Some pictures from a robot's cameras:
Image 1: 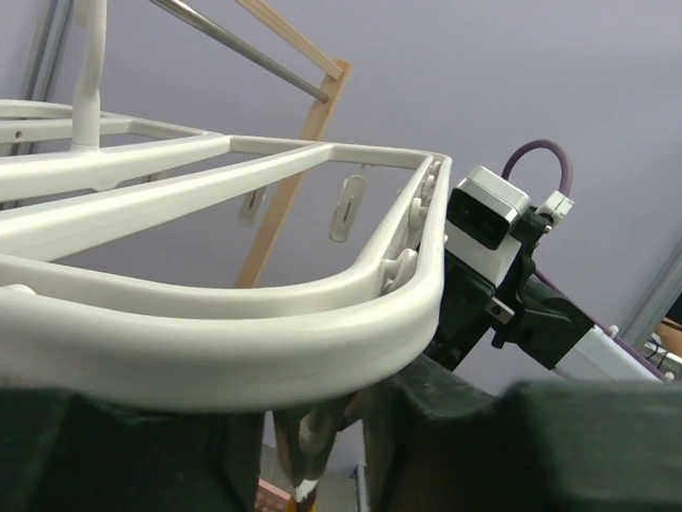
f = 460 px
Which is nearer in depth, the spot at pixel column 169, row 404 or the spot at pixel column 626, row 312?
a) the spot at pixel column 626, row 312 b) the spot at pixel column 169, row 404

b) the spot at pixel column 169, row 404

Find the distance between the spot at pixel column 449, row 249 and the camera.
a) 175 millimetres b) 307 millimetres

b) 307 millimetres

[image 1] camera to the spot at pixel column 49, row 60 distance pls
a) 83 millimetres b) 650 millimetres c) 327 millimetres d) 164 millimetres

b) 650 millimetres

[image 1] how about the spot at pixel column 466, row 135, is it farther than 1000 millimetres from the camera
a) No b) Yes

a) No

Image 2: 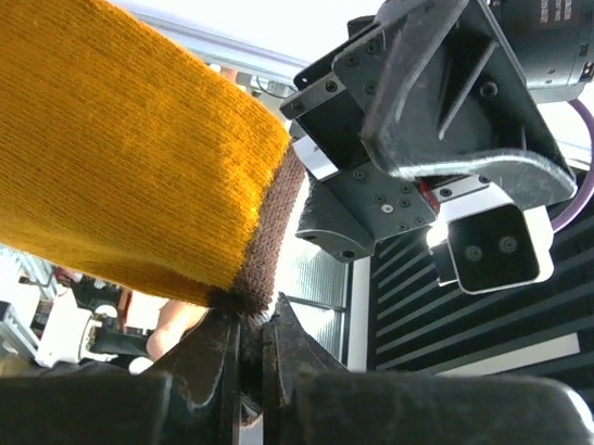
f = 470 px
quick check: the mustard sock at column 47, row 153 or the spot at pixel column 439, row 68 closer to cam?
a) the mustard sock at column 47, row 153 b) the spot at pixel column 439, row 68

a) the mustard sock at column 47, row 153

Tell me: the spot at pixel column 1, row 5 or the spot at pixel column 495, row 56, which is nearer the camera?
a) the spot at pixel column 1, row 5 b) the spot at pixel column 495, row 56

a) the spot at pixel column 1, row 5

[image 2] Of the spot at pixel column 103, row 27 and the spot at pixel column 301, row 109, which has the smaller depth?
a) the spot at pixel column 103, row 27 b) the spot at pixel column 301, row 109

a) the spot at pixel column 103, row 27

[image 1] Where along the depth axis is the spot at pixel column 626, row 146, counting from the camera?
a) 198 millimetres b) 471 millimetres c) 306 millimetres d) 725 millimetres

d) 725 millimetres

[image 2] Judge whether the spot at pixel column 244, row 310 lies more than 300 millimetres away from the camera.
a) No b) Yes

a) No

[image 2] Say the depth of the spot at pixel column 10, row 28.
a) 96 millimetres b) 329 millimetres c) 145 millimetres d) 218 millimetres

a) 96 millimetres

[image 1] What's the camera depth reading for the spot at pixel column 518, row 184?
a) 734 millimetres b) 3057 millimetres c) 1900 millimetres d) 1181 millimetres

a) 734 millimetres

